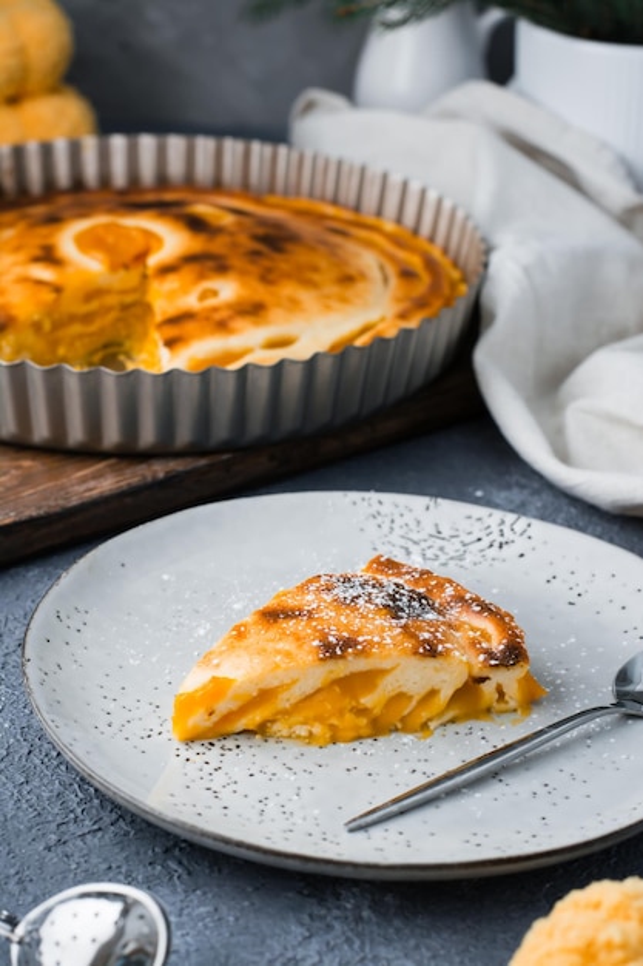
Report the depth value at the golden browned pie crust at <358, 661>. Measure in centimeters. Just the number. -> 66.6
distance from camera to the spot at <40, 415>? Measure in centimeters. Just the number. -> 83.3
I'm wondering how far the golden browned pie crust at <358, 661> is from the spot at <40, 415>. Measure in centimeters. Just the number. -> 22.7
What is the distance between the spot at <414, 716> and the spot at <249, 542>, measured point to point? Measure in centimeters. Just the number. -> 12.4
